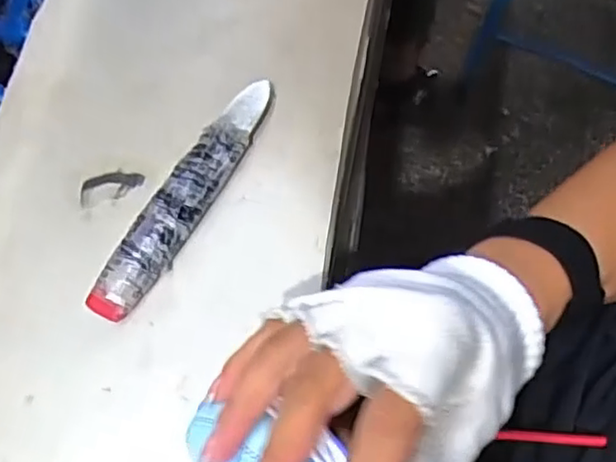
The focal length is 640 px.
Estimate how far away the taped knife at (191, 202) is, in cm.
37.0
